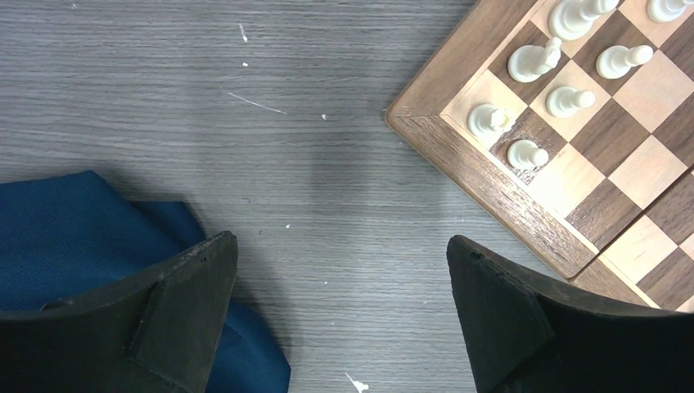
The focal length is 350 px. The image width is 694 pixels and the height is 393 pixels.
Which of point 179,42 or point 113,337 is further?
point 179,42

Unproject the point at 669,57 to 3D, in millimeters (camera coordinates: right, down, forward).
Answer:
(164, -71, 178)

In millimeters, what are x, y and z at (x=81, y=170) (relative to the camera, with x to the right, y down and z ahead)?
(-171, -18, 225)

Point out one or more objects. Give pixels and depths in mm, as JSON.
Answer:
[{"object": "crumpled blue cloth", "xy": [74, 237], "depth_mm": 181}]

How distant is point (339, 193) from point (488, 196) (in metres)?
0.088

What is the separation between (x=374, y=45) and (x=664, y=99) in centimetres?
15.5

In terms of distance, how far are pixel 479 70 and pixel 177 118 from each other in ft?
0.584

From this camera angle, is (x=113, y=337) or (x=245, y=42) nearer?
(x=113, y=337)

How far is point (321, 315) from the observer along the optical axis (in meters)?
0.241

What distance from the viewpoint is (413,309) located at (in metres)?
0.238

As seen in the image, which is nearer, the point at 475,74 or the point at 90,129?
the point at 475,74

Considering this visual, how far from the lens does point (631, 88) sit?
7.13 inches

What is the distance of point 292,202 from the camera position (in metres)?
0.226

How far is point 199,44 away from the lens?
208 millimetres

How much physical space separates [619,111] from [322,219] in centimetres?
17.5

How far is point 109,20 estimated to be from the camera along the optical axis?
207mm

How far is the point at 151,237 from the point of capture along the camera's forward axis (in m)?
0.195

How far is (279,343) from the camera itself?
24.6 cm
